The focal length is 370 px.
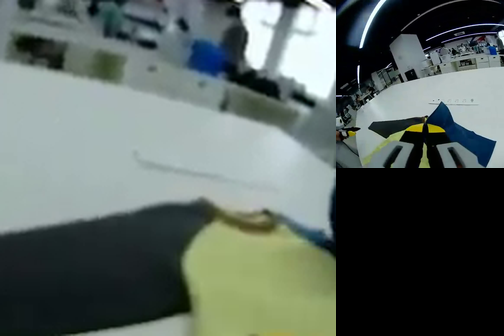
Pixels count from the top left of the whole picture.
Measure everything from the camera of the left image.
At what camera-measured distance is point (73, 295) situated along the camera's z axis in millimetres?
263

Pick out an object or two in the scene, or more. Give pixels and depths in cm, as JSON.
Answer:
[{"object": "garment", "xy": [309, 305], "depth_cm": 35.5}]

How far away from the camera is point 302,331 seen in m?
0.31

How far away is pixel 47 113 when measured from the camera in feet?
2.13

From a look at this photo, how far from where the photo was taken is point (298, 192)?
0.72 metres

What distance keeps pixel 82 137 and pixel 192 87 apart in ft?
6.86

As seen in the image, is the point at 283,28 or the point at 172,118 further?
the point at 283,28

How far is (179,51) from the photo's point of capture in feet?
9.79

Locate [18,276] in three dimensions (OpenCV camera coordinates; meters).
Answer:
(-0.114, 0.083, 0.258)

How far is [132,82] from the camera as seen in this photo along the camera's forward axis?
2.44 metres

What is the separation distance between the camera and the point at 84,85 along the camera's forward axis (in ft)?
3.20

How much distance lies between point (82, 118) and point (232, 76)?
2430 mm

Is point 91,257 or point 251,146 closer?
point 91,257

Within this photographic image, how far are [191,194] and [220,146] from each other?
33.5cm

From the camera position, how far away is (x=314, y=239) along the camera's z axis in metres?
0.51

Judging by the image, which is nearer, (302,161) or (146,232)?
(146,232)

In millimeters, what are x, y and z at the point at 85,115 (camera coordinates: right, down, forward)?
(-162, -106, 718)

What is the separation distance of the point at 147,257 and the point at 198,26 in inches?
240.67
